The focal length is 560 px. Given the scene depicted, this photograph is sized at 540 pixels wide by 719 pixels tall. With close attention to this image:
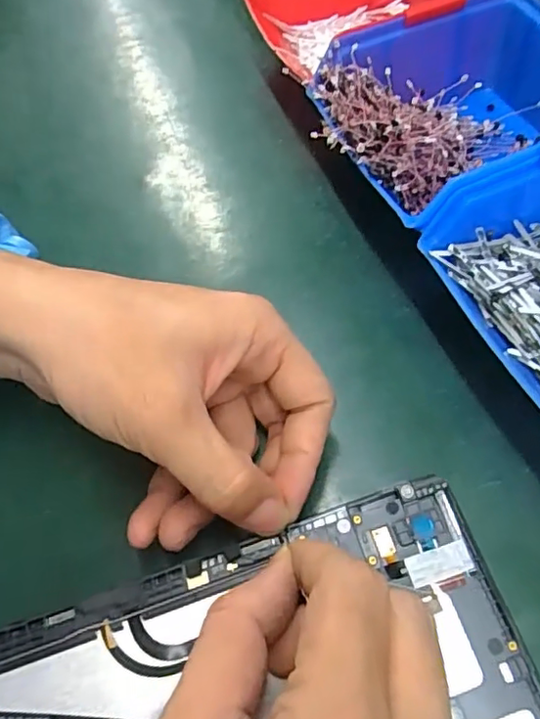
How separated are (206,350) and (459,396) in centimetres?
12.6

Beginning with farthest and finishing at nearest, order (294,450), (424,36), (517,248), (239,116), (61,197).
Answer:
(239,116), (61,197), (424,36), (517,248), (294,450)

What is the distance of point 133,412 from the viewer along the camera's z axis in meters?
0.18

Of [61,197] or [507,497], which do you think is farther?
[61,197]

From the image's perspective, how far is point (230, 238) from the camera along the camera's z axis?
0.32m

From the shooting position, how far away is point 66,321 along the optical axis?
0.19 metres

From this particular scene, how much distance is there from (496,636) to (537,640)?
0.03 metres

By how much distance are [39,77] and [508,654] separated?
1.474 ft

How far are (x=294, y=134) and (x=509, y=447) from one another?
0.23 metres

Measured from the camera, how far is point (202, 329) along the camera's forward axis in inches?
7.84

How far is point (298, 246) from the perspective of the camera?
0.992 ft

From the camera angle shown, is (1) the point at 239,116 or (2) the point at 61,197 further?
(1) the point at 239,116

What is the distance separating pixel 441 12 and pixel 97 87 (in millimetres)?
238

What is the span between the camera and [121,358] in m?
0.18

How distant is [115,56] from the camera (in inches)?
15.59

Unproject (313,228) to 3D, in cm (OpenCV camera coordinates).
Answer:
(2.5, -7.4, 30.7)

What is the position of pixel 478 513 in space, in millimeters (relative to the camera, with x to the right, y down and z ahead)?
(86, 63, 231)

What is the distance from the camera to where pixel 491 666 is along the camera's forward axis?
0.18 m

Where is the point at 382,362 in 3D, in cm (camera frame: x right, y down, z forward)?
(5.4, 0.1, 26.6)

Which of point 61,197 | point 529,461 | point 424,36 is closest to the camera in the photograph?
point 529,461

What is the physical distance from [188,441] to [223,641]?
2.26 inches

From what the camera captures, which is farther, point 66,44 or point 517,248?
point 66,44

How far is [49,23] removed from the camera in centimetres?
43.8
